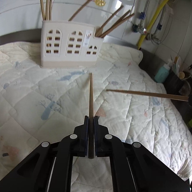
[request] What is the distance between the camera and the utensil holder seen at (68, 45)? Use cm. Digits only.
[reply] 21.8
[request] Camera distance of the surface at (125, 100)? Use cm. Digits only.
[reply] 23.1
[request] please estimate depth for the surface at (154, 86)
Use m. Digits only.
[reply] 0.354
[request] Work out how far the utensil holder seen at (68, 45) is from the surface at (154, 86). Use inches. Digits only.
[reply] 15.0
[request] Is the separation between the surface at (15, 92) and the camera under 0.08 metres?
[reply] no
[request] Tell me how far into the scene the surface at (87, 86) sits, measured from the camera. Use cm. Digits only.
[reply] 22.7
